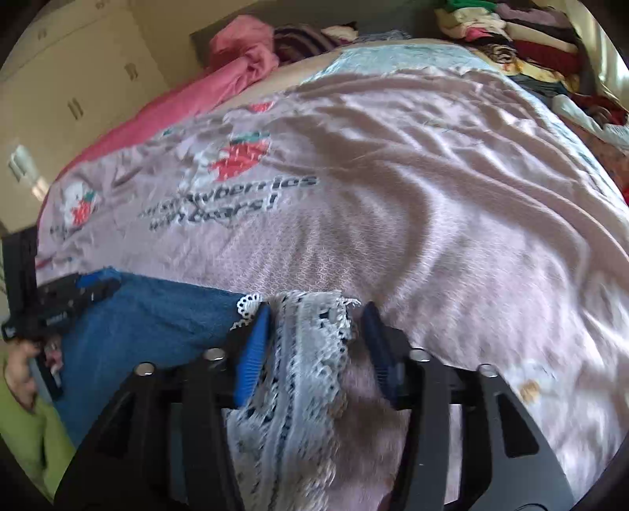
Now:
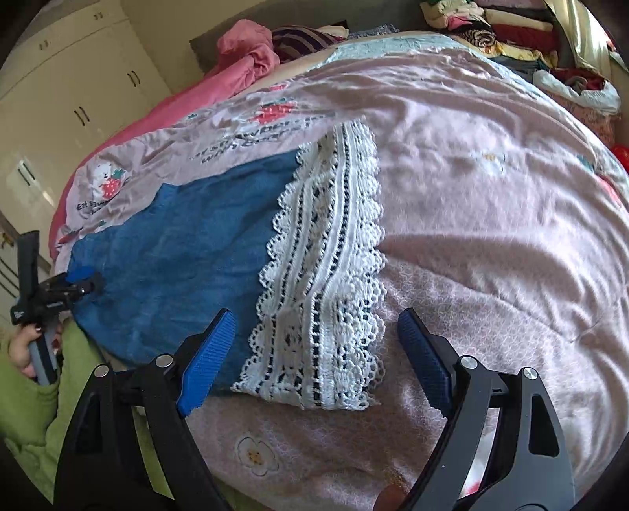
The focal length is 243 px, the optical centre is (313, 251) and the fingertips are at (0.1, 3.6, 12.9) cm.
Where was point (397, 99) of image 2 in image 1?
[412, 182]
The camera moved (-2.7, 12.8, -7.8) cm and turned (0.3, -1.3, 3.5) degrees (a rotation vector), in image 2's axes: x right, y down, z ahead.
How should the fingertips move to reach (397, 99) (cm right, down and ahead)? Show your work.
In image 1: (412, 182)
Lens distortion: too large to triangulate
Depth ≈ 23.5 cm
Right of the camera ≈ 9.9 cm
Down from the camera ≈ -17.9 cm
From the fingertips = (right, down, depth) - fingertips = (9.9, -17.9, 23.5) - (0.1, 3.6, 12.9) = (9.8, -21.5, 10.6) cm
Is that point where the fingertips would close? no
